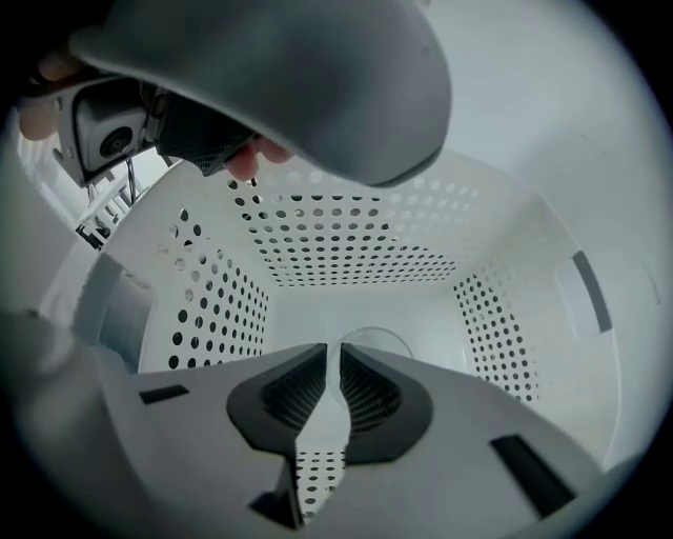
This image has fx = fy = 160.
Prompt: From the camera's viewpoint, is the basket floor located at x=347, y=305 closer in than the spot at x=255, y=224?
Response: No.

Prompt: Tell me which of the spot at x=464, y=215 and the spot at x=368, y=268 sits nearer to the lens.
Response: The spot at x=464, y=215.

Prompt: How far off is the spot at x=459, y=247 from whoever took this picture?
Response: 17.4 centimetres.

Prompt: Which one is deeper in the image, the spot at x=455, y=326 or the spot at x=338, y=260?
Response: The spot at x=455, y=326.

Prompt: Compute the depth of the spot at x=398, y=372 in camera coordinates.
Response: 6.5 centimetres.

